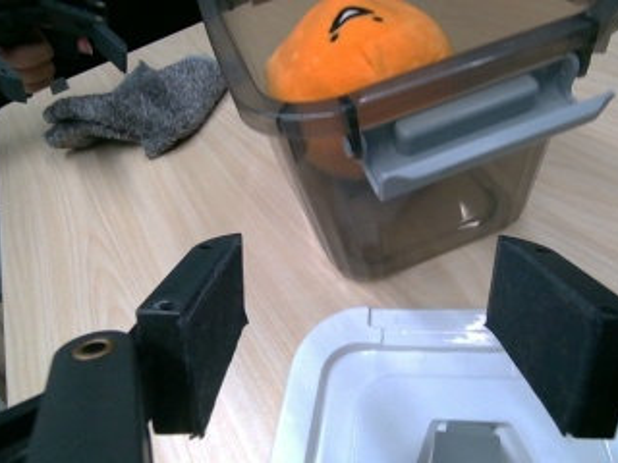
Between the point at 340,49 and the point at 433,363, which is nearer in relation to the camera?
the point at 433,363

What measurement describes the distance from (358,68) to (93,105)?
277 mm

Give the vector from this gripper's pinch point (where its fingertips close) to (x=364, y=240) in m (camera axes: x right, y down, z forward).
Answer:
(0.015, -0.002, 0.104)

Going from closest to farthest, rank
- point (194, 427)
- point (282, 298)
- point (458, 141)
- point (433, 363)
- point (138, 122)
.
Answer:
point (194, 427) → point (458, 141) → point (433, 363) → point (282, 298) → point (138, 122)

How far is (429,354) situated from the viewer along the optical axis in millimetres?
206

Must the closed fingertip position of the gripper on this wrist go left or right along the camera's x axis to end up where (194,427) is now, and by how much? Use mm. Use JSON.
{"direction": "left", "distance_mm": 33}

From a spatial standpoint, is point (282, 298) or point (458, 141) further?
point (282, 298)

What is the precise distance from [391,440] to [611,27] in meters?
0.19

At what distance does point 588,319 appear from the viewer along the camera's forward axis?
67mm

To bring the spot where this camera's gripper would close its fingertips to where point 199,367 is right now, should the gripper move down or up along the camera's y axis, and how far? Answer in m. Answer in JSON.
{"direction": "down", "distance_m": 0.017}

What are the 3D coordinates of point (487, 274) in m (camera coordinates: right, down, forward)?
(0.101, 0.025, 0.234)

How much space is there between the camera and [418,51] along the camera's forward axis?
0.22 meters

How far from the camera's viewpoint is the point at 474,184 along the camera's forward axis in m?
0.21

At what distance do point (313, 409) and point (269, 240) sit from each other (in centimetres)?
12.8

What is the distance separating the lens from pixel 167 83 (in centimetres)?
43.5

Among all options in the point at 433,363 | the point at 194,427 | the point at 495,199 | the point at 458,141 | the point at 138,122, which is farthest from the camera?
the point at 138,122

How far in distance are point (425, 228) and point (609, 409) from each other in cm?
15.8

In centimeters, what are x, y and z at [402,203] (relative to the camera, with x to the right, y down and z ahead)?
(4.6, -1.4, 20.3)

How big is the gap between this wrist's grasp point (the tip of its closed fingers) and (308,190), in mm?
86

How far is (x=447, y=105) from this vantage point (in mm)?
154

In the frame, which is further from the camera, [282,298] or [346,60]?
[282,298]

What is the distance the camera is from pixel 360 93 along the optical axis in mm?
145

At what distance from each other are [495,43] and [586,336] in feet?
0.41

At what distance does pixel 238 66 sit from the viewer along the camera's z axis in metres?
0.18

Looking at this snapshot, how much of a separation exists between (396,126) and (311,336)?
0.12 meters

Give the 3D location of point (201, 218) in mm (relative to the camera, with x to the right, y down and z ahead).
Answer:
(-81, -9, 321)

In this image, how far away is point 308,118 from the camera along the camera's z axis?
14.2 centimetres
